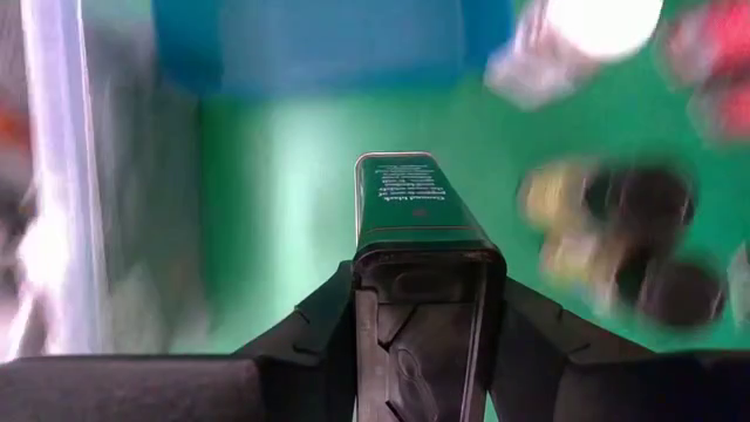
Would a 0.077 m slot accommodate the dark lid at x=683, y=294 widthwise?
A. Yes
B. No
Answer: A
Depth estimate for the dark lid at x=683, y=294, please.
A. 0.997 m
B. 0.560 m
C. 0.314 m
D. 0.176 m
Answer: D
